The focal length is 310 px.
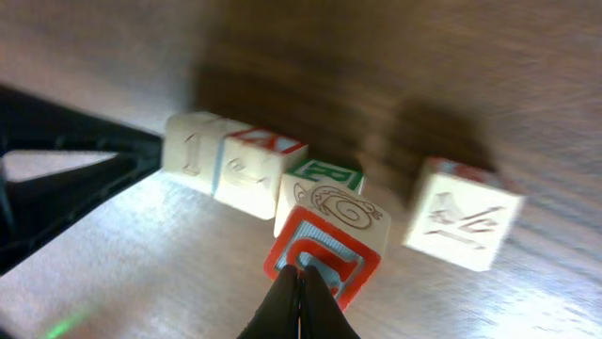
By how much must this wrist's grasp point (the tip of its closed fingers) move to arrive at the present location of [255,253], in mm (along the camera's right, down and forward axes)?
(-25, 15, 83)

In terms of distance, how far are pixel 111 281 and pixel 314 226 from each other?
0.21 metres

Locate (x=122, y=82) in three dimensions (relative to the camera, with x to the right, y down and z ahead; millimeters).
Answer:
(-106, -52, 184)

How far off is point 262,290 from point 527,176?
0.15 metres

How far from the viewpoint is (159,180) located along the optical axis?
19.1cm

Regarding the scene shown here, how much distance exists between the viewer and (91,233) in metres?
0.23

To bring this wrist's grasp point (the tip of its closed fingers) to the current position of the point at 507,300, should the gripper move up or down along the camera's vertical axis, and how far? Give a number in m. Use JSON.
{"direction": "down", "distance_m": 0.024}

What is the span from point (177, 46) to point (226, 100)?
41mm

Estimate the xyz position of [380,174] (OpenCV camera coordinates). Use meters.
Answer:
(0.038, 0.003, 0.141)

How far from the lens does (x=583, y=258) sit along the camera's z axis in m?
0.12

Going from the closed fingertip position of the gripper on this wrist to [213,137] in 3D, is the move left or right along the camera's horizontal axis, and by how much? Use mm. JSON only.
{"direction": "left", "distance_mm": 37}

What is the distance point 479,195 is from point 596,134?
51 mm

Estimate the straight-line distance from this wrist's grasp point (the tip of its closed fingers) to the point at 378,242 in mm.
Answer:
28

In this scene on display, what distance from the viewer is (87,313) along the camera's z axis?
0.25 meters

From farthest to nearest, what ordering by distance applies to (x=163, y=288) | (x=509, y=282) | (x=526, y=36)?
(x=163, y=288)
(x=509, y=282)
(x=526, y=36)

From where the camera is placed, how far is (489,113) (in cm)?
12.0

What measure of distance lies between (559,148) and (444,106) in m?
0.04

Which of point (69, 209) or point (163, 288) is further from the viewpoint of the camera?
point (163, 288)

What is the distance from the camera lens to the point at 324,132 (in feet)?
0.48

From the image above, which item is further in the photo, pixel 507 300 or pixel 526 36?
pixel 507 300

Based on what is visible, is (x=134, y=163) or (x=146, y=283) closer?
(x=134, y=163)

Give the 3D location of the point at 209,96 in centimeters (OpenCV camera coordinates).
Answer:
(-4.8, -3.9, 16.4)

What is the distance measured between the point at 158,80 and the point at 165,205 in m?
0.08

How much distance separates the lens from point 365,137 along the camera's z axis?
0.459 ft

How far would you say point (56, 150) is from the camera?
113mm

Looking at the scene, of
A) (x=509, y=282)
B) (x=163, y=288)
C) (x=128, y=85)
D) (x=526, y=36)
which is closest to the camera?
(x=526, y=36)

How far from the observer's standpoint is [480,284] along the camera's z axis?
0.448ft
